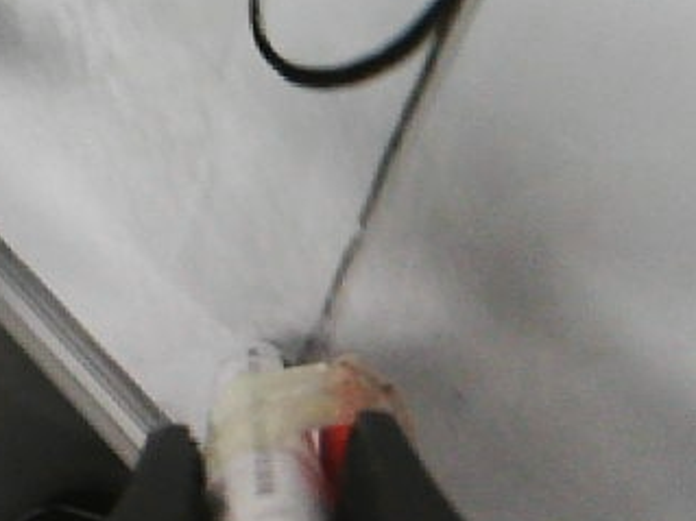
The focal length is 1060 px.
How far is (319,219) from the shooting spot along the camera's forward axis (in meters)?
0.206

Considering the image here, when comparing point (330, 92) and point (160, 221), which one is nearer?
point (330, 92)

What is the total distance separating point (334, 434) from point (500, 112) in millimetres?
81

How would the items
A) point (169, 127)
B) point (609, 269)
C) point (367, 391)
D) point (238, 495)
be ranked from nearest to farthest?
point (238, 495) → point (367, 391) → point (609, 269) → point (169, 127)

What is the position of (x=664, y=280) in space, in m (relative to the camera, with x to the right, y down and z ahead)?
(0.048, 0.003, 0.170)

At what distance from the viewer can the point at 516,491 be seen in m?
0.203

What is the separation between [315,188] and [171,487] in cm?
11.3

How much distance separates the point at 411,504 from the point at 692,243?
0.088 m

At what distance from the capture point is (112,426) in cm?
26.5

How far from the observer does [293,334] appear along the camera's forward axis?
0.727ft

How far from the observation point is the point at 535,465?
0.198 m

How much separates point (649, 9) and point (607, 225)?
35mm

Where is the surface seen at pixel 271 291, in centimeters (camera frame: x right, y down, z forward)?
(-1.6, 0.6, 22.1)

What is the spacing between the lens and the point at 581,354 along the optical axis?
0.602ft

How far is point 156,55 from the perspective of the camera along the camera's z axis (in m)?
0.215

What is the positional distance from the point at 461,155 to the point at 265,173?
0.147ft

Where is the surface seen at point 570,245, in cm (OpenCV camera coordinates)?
(3.6, -0.3, 17.7)

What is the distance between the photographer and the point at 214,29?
20.4 centimetres

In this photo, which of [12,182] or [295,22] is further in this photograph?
[12,182]

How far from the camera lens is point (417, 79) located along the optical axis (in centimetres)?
18.1

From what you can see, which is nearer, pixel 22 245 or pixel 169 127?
pixel 169 127

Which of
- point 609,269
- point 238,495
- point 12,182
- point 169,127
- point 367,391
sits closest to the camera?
point 238,495
